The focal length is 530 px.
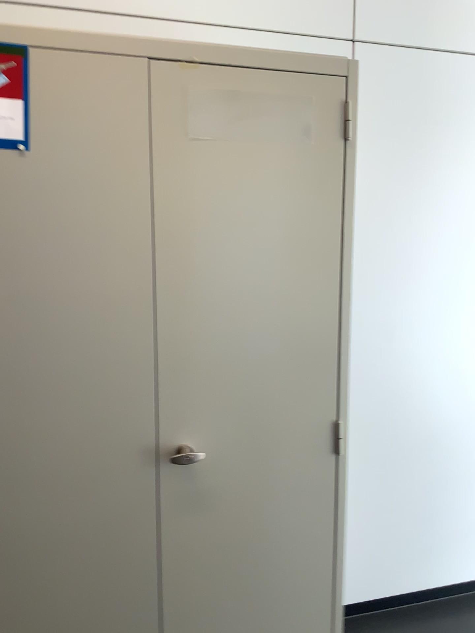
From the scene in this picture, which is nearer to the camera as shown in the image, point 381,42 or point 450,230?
point 381,42

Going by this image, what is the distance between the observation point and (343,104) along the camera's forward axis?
1.27 m

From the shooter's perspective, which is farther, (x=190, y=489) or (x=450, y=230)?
(x=450, y=230)

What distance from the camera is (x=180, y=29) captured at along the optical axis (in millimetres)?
1629

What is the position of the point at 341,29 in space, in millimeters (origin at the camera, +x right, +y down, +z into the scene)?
(345, -956, 1769)

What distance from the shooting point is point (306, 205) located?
1.28m

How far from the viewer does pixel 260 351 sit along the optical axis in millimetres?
1300

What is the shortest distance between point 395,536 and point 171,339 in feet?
4.68

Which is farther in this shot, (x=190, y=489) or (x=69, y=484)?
(x=190, y=489)

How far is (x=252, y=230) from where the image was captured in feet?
4.12

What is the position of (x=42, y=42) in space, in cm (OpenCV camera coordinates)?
(-41, -57, 109)

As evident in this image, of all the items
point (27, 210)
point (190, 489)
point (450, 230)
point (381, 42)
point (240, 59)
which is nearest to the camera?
point (27, 210)

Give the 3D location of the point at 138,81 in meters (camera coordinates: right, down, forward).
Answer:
(-0.22, -0.51, 1.15)

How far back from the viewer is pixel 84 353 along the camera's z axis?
1.19m

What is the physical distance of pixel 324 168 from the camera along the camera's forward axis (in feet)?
4.20

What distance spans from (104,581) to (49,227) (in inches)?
33.2

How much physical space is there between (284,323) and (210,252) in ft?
0.85

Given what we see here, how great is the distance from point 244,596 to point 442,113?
1.72 meters

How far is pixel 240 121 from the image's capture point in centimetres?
122

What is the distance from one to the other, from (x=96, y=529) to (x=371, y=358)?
115 centimetres

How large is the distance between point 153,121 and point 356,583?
1.86 meters

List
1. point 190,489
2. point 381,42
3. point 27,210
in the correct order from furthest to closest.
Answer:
point 381,42
point 190,489
point 27,210

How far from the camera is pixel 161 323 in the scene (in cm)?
123
